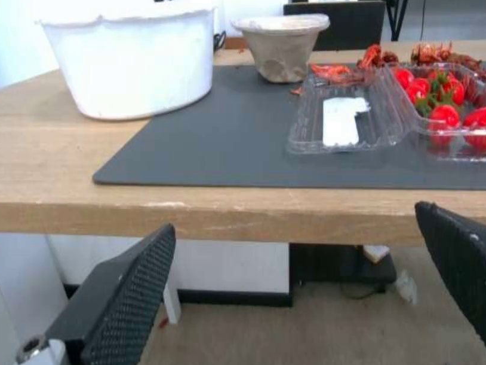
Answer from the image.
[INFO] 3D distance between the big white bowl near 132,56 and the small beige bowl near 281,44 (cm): 18.9
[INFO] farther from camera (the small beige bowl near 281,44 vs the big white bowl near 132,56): small beige bowl
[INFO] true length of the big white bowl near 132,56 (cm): 18.7
